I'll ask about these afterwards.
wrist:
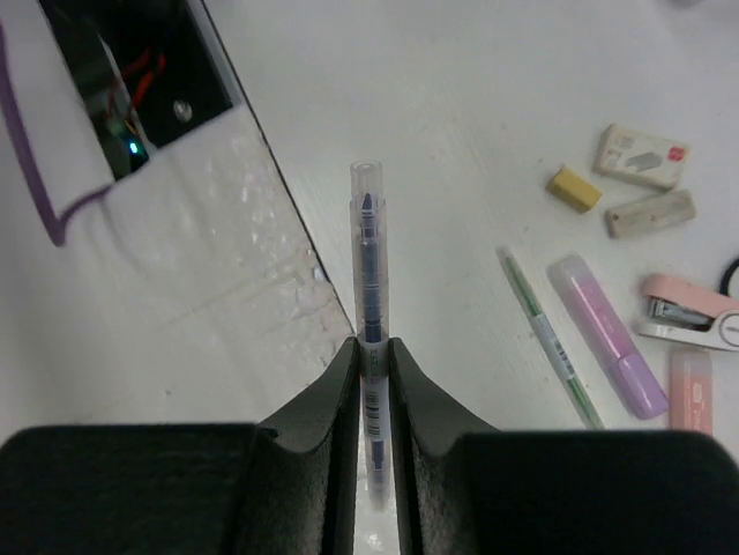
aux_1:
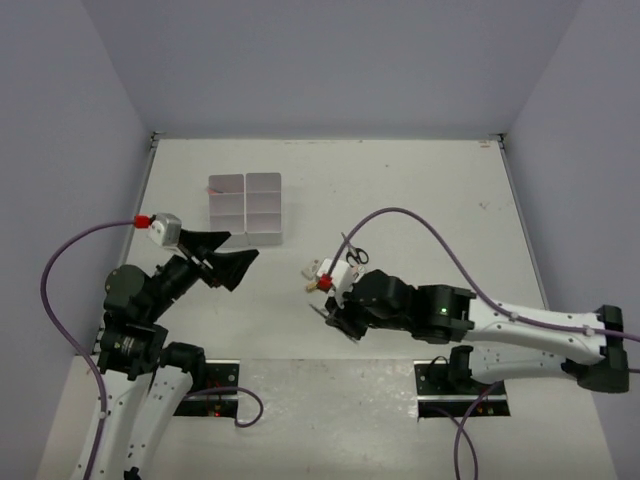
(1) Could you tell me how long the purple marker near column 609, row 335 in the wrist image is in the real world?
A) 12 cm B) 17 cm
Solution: A) 12 cm
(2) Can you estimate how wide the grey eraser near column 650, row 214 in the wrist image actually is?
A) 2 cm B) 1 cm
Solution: A) 2 cm
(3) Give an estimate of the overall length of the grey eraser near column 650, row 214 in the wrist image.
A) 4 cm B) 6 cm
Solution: B) 6 cm
